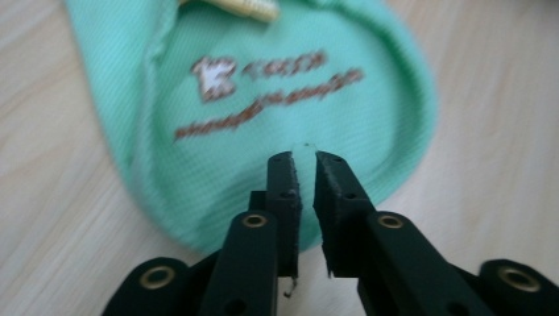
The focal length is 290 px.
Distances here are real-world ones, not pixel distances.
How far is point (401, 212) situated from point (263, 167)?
0.067m

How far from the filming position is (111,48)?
13.1 cm

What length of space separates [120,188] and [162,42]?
2.52 inches

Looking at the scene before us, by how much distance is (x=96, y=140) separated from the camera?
0.119 meters

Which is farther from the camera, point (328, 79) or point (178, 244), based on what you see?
point (328, 79)

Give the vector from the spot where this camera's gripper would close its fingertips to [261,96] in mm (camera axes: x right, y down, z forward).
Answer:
(-18, -36, 20)

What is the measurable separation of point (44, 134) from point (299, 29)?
128mm

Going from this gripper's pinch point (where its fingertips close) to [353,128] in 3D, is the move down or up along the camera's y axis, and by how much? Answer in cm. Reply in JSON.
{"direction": "up", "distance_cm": 2.2}

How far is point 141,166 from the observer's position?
0.103 meters

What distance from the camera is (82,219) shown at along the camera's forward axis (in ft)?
0.354

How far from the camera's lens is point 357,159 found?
0.404ft

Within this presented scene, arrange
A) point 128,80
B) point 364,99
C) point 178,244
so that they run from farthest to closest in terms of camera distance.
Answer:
point 364,99 → point 128,80 → point 178,244

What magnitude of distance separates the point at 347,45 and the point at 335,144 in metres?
0.065

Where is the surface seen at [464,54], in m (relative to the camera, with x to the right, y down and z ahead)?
(0.112, -0.063, 0.172)

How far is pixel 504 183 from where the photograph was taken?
14.4 centimetres

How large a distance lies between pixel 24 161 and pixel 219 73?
0.282 ft

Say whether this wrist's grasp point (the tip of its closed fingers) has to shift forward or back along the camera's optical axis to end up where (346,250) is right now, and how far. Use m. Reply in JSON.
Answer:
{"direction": "back", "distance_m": 0.041}

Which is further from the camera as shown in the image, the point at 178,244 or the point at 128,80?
the point at 128,80

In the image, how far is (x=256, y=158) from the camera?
0.341 feet

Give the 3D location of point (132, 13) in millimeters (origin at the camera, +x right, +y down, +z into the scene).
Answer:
(-72, -70, 138)

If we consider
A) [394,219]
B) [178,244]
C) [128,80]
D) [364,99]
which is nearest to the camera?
[394,219]

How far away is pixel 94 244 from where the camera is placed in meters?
0.106

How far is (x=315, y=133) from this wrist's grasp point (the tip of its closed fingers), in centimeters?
2.3

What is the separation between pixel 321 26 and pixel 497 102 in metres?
0.110

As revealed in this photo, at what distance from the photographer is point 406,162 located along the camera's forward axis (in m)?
0.136

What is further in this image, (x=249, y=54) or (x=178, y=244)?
(x=249, y=54)

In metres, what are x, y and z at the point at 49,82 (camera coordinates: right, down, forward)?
(-0.101, -0.033, 0.125)
